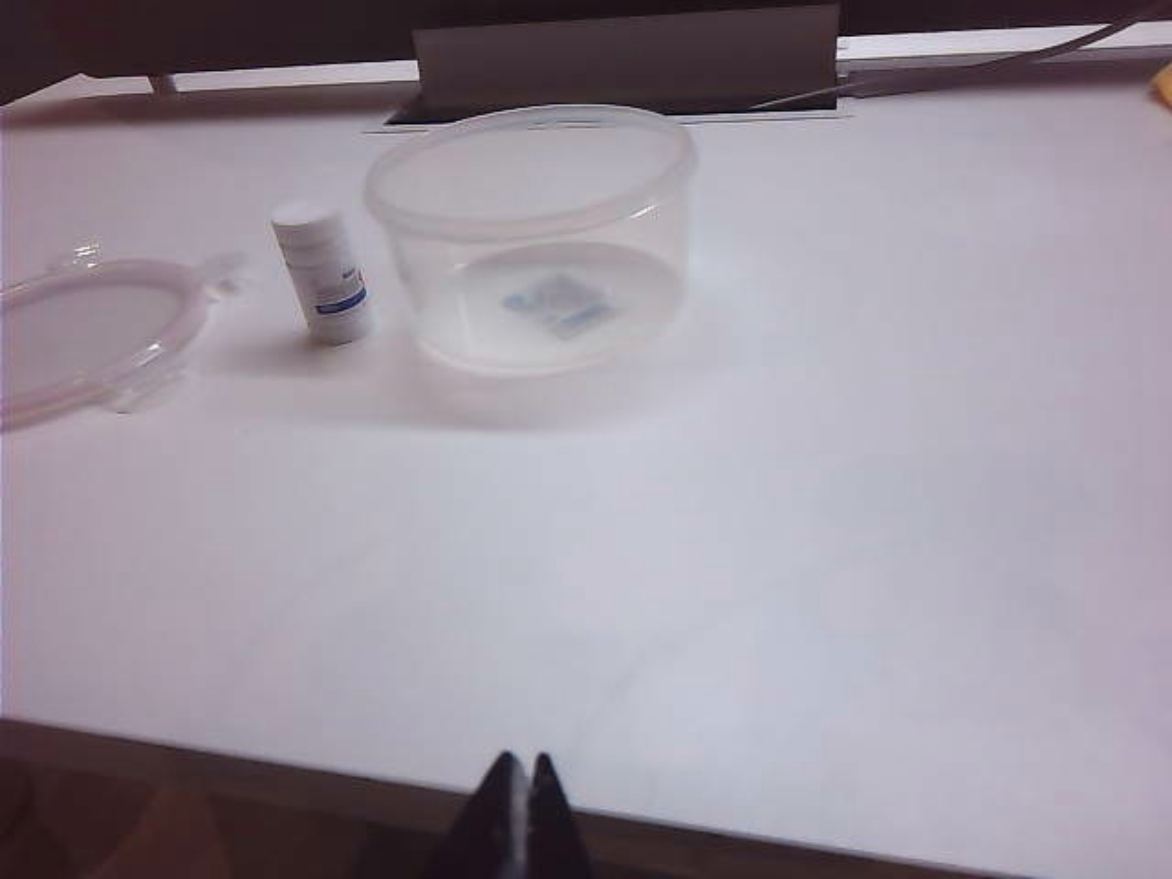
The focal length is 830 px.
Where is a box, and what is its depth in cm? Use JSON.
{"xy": [531, 237], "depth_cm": 32.5}
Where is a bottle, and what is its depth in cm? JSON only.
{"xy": [323, 275], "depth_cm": 37.7}
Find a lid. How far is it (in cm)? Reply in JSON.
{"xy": [85, 330], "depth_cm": 44.4}
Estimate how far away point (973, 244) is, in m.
0.418
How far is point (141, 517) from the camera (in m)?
0.315
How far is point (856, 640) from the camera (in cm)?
23.3
